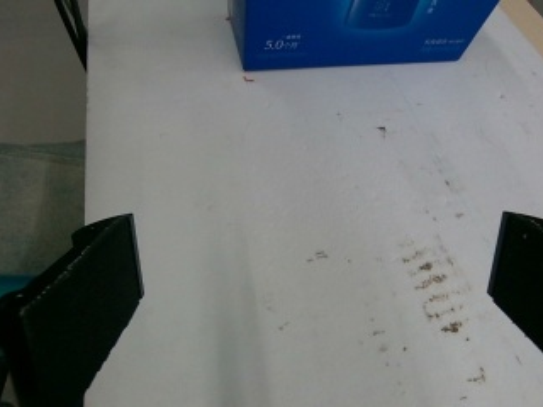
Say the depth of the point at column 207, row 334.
0.236 m
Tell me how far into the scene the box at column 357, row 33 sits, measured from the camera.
0.345 m
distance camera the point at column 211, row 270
0.257 m
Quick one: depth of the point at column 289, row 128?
0.329 m
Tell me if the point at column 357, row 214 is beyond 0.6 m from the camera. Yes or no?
no
